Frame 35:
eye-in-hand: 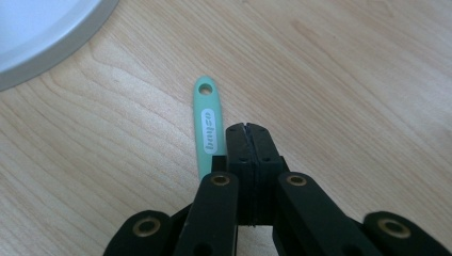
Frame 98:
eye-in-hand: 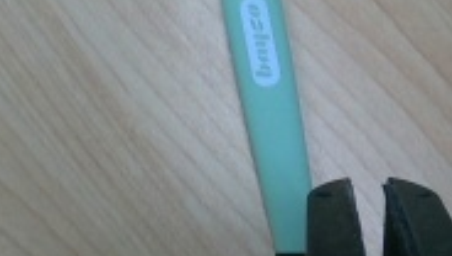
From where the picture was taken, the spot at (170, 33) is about 15.0 centimetres away.
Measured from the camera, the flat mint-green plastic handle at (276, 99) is 13.8 centimetres away.
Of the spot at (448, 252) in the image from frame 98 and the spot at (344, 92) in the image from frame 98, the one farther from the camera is the spot at (344, 92) in the image from frame 98.
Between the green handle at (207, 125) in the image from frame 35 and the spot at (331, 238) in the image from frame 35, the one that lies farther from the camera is the green handle at (207, 125) in the image from frame 35.
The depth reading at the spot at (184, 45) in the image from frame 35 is 14.4 centimetres.
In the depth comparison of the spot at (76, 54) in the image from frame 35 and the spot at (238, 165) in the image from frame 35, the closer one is the spot at (238, 165) in the image from frame 35.
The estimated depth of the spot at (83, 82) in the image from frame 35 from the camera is 13.0 centimetres.
